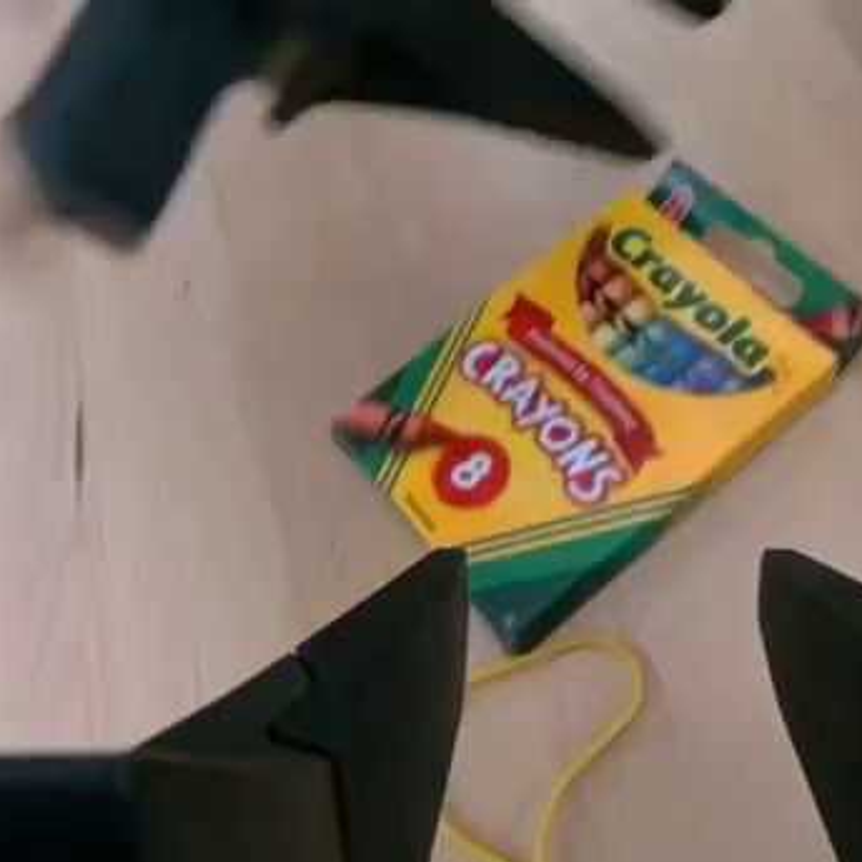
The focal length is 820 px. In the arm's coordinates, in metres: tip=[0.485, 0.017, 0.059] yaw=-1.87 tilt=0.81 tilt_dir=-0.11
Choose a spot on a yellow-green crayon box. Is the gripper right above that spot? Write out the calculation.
Yellow-green crayon box: pixel (602, 387)
Going straight down, the gripper lands at: (661, 673)
Gap right in the picture ~ -0.009 m
Gap up in the picture ~ 0.064 m
Picture right, in the arm's axes = (cos(yaw), sin(yaw)) = (cos(-1.87), sin(-1.87)) = (-0.295, -0.956)
Picture up, in the arm's axes = (-sin(yaw), cos(yaw)) = (0.956, -0.295)
Move = gap right * picture right + gap up * picture up = -0.009 * (-0.295, -0.956) + 0.064 * (0.956, -0.295) = (0.064, -0.010) m
New position = tip + move = (0.485, 0.017) + (0.064, -0.010) = (0.549, 0.007) m
Distance to move = sqrt(0.064**2 + (-0.010)**2) = 0.065 m
Lined up (within 0.02 m)? 0.065 >= 0.02, so no
